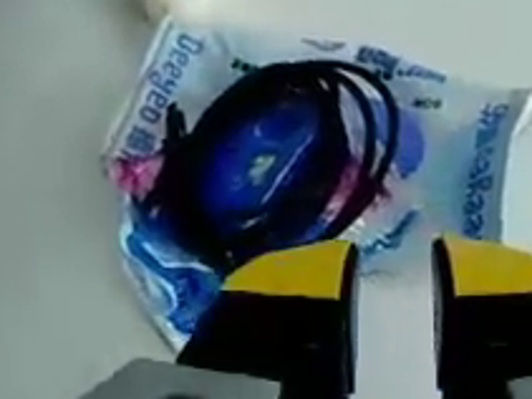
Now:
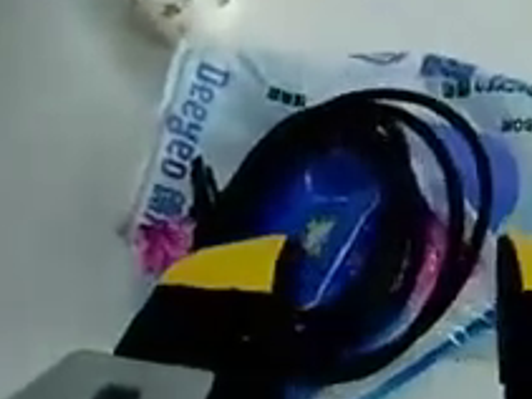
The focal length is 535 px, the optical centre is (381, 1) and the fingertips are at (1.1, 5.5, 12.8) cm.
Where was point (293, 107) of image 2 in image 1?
[251, 70]
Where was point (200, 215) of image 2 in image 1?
[168, 151]
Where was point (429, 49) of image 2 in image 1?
[365, 42]
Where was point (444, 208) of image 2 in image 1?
[361, 147]
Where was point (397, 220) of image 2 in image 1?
[324, 155]
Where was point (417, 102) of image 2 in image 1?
[351, 70]
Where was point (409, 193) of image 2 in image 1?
[337, 132]
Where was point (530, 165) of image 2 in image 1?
[434, 136]
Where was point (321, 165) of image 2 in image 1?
[270, 117]
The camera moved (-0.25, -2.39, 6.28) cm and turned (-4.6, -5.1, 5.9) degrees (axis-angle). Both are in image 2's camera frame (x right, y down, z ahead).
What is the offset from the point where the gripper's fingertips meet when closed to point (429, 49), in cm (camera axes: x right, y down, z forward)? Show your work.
Same point in image 1: (365, 42)
Lens distortion: small
Corrected for the turn = (365, 42) rotated by (4.6, 5.1, -5.9) degrees = (415, -2)
Parallax in y = -2 - 49 = -51 px
Pixels from centre = -2 - 1 = -3 px
Depth = (focal length * move down - pixels from centre * move ahead) / parallax = (535 * (-2.39) - (-3) * 6.28) / (-51) = (-1278.65 - (-18.84)) / (-51) = -1259.81 / (-51) = 24.7 cm
Right of the camera = (x - centre x) * depth / focal length = (429 - 381) * 24.7 / 535 = 2.2 cm
Down from the camera = (y - centre y) * depth / focal length = (49 - 1) * 24.7 / 535 = 2.2 cm
Offset = (right, down, depth) - fingertips = (2.2, 2.2, 24.7) - (1.1, 5.5, 12.8) = (1.1, -3.3, 11.9) cm
Between the fingers? no
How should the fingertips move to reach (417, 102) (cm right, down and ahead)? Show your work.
Same point in image 1: (351, 70)
Lens distortion: small
Corrected for the turn = (351, 70) rotated by (4.6, 5.1, -5.9) degrees = (404, 27)
Parallax in y = 27 - 102 = -75 px
Pixels from centre = 27 - 1 = 26 px
Depth = (focal length * move down - pixels from centre * move ahead) / parallax = (535 * (-2.39) - 26 * 6.28) / (-75) = (-1278.65 - 163.28) / (-75) = -1441.93 / (-75) = 19.2 cm
Right of the camera = (x - centre x) * depth / focal length = (417 - 381) * 19.2 / 535 = 1.3 cm
Down from the camera = (y - centre y) * depth / focal length = (102 - 1) * 19.2 / 535 = 3.6 cm
Offset = (right, down, depth) - fingertips = (1.3, 3.6, 19.2) - (1.1, 5.5, 12.8) = (0.2, -1.9, 6.4) cm
Between the fingers? no
